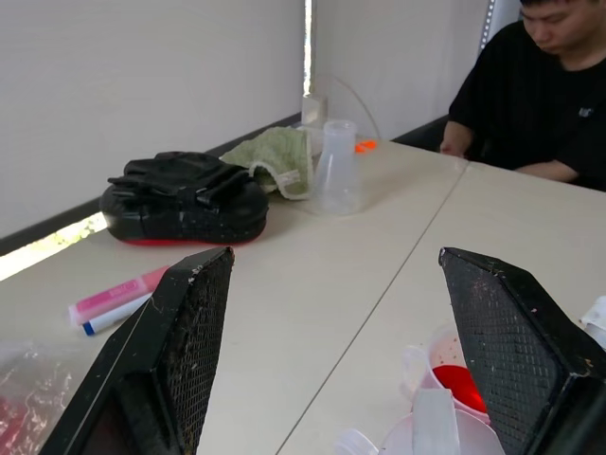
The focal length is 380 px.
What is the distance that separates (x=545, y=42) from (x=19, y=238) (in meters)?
1.101

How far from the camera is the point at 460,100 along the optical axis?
1.082 metres

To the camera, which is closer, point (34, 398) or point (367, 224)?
point (34, 398)

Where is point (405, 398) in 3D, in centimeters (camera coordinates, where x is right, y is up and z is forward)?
(8.9, -14.8, 32.4)

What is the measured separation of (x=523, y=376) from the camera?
0.068m

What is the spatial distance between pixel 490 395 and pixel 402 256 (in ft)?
1.397

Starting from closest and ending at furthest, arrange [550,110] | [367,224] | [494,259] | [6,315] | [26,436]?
[494,259] < [26,436] < [6,315] < [367,224] < [550,110]

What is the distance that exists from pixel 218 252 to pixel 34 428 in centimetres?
30.2

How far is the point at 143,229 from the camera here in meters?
0.475

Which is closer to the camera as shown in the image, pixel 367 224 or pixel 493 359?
pixel 493 359

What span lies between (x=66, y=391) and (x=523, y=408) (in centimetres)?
36.0

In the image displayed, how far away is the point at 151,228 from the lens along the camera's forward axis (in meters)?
0.474

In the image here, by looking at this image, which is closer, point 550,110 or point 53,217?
point 53,217

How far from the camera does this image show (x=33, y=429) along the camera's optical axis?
28.2 cm

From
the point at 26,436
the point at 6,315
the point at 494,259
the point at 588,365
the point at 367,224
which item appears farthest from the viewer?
the point at 367,224

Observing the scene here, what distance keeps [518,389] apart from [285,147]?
24.03 inches

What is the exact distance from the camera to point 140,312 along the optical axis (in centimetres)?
6.7

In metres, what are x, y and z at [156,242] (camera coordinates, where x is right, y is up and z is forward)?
(-0.193, -0.018, 0.490)

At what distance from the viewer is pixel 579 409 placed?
0.059 meters

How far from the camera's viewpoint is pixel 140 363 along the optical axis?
0.058 metres

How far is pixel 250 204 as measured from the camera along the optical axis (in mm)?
505

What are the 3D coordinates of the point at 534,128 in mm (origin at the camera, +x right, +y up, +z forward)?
(594, 258, 951)

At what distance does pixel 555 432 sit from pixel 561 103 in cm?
106.9
